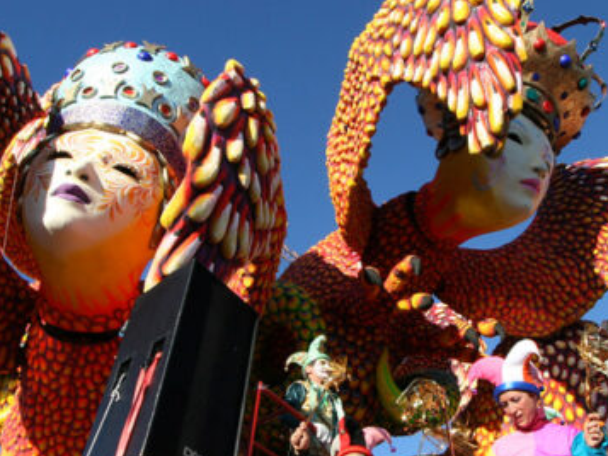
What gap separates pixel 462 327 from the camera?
288 inches

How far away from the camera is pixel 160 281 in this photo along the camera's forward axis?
431 centimetres

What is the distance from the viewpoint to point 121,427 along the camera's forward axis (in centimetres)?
365

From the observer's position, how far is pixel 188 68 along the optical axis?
627cm

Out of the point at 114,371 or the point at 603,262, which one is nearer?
the point at 114,371

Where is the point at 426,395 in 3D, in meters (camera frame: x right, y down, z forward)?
(1.18, 1.62, 7.15)

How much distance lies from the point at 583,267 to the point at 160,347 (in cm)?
530

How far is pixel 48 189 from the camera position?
17.9 ft

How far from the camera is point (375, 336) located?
732 cm

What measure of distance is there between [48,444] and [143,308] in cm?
274

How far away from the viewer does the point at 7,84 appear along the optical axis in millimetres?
6235

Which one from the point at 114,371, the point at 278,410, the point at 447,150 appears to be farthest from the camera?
the point at 447,150

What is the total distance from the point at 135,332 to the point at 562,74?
5.44 m

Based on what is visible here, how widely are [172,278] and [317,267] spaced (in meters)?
3.74

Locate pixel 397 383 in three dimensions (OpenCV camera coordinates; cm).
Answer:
(98, 162, 775)

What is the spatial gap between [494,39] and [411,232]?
2.96 meters

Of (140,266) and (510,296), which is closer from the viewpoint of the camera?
(140,266)

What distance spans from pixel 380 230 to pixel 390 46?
2190 millimetres

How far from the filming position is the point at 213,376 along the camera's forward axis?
155 inches

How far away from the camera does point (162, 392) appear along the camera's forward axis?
360cm

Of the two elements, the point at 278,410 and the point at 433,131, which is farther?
the point at 433,131

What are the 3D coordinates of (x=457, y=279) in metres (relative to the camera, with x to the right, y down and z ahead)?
(1.62, 0.55, 7.85)

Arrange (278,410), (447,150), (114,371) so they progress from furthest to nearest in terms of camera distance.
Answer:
(447,150) → (278,410) → (114,371)
